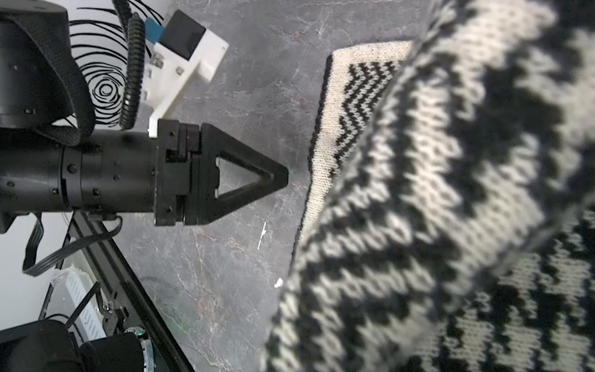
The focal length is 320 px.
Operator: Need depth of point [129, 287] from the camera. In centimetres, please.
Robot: 43.4
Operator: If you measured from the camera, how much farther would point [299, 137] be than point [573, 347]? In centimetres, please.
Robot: 15.0
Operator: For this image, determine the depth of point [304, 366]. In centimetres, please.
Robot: 7.3
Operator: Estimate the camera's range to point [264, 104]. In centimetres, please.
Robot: 33.0
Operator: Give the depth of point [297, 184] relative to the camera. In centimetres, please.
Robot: 29.3
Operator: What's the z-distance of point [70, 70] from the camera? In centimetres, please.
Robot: 17.8
